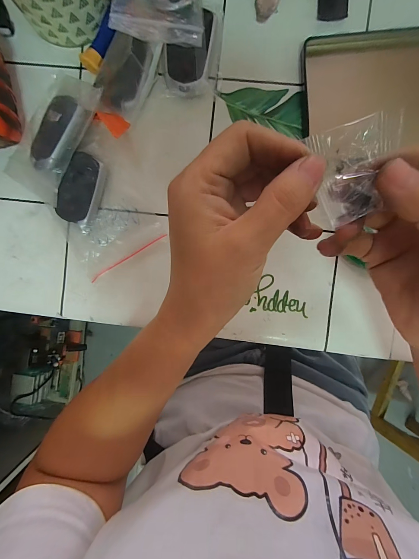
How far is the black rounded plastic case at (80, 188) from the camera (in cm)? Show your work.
Edge pixels: (90, 154), (71, 223)
True size ≈ 6.0 cm
Size in pixels = √((90 - 71)² + (223 - 154)²) = 72 px
Focal length ≈ 260 px
Distance from the camera = focal length · true size / size in pixels = 260 · 6.0 / 72 = 21.7 cm
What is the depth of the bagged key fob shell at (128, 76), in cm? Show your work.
Edge pixels: (139, 40), (112, 112)
True size ≈ 6.0 cm
Size in pixels = √((139 - 112)² + (112 - 40)²) = 77 px
Distance from the camera = focal length · true size / size in pixels = 260 · 6.0 / 77 = 20.3 cm
